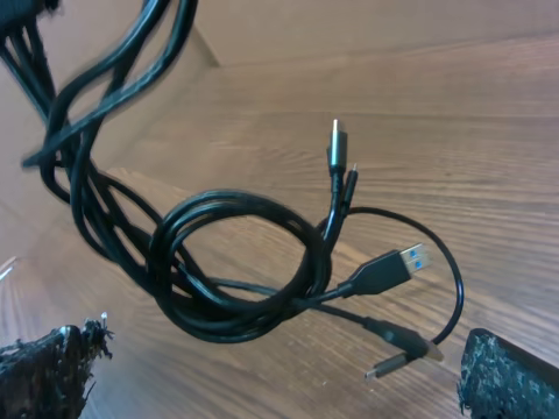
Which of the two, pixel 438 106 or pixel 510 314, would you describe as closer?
pixel 510 314

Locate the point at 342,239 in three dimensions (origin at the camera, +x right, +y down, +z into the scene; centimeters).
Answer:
(7.1, 3.3, 42.4)

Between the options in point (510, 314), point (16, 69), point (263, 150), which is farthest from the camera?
point (263, 150)

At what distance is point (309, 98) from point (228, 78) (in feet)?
1.11

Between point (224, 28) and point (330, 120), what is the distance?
0.47 meters

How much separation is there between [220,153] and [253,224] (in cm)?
23.0

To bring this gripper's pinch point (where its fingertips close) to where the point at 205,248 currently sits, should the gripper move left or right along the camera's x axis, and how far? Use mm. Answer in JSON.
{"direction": "left", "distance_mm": 105}

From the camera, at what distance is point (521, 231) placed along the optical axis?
1.083 feet

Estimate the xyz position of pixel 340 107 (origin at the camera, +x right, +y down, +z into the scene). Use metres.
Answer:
(0.097, -0.162, 0.600)

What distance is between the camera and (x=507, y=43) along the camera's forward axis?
0.50m

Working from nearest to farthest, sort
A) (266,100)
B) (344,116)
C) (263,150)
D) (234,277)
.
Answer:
(234,277), (344,116), (263,150), (266,100)

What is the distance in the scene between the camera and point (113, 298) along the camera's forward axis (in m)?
0.57

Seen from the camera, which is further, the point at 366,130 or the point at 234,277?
the point at 366,130

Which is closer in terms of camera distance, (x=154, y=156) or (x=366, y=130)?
(x=366, y=130)

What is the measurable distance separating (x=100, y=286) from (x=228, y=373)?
330 mm

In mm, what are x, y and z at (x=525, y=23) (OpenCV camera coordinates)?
(322, -243, 487)

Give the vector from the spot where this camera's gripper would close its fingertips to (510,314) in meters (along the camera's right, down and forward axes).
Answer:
(0.180, 0.048, 0.197)

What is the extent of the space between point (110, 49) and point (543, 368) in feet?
3.40

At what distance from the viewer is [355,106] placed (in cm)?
58.2

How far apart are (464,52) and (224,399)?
54.6 cm

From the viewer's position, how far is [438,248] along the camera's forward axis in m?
0.36

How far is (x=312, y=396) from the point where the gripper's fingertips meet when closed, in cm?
26.7

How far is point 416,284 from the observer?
34.7cm

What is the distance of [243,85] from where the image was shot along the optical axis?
0.86 metres

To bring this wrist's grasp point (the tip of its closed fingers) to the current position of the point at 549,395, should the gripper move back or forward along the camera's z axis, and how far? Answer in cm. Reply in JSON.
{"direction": "back", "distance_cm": 2.9}

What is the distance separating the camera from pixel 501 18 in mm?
500

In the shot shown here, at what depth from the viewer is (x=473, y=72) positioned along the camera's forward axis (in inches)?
19.57
